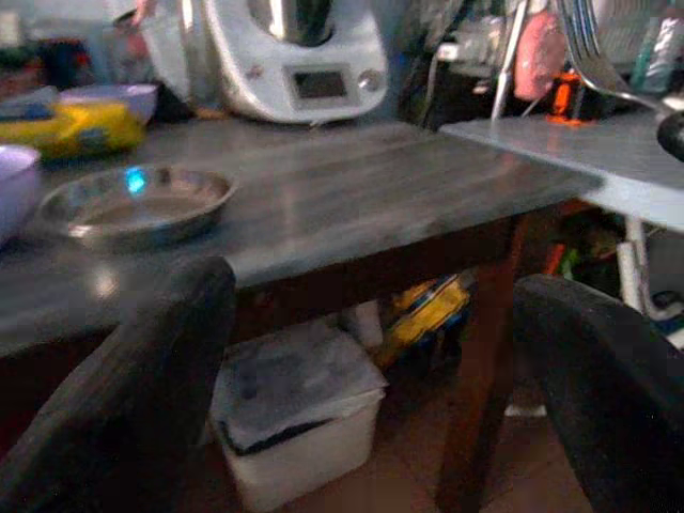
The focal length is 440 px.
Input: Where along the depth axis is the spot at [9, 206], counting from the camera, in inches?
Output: approx. 12.3 in
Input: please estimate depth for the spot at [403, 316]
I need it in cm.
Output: approx. 92.6 cm
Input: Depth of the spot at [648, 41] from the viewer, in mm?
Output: approx. 923 mm
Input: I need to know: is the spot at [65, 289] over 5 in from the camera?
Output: yes
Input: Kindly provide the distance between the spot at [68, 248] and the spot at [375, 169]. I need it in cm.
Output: approx. 33.0 cm
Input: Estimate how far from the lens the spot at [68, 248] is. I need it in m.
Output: approx. 0.339 m
